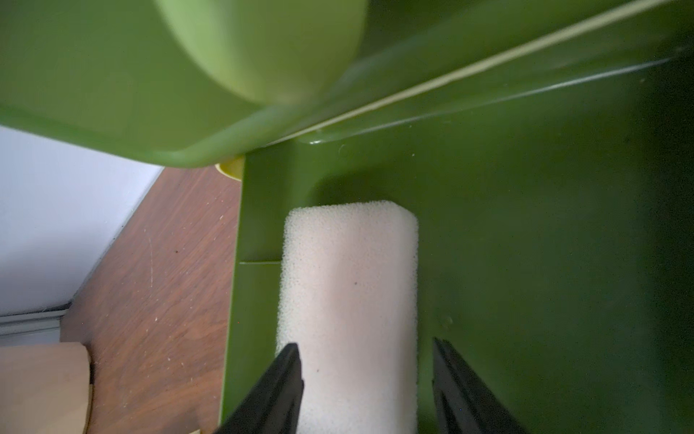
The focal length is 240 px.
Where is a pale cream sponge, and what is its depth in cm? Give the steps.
Location: (348, 290)
Endpoints: (278, 317), (416, 317)
Size in the image = 416 - 278 = 138 px
True size: about 7.2 cm
Depth = focal length * true size / size in the image = 240 * 7.2 / 138 = 12.5 cm
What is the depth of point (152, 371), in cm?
27.9
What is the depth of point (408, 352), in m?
0.109
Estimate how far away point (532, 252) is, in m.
0.103
